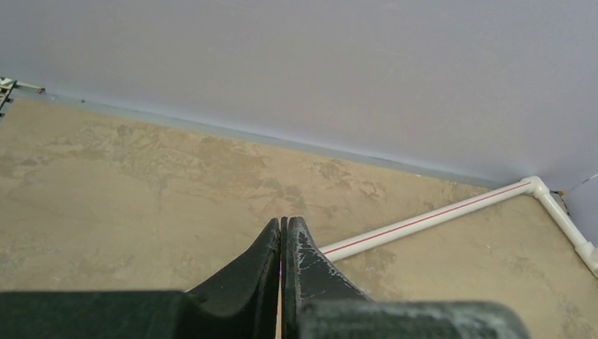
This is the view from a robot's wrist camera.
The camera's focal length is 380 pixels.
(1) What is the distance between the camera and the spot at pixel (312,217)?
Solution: about 60.3 centimeters
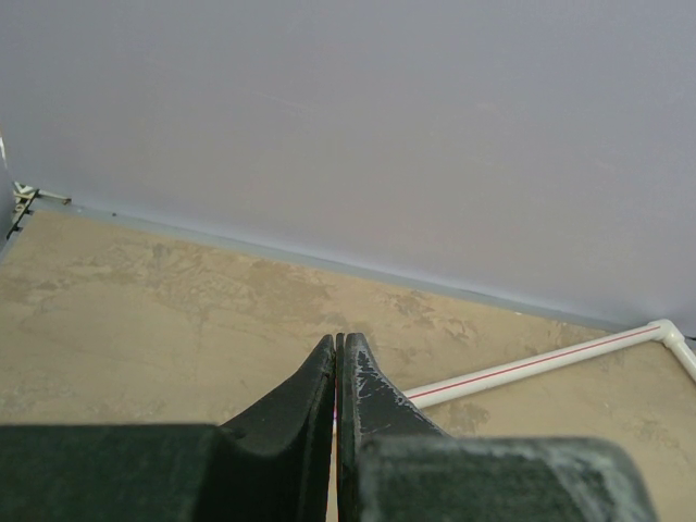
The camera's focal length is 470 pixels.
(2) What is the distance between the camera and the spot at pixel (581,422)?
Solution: about 63.6 centimeters
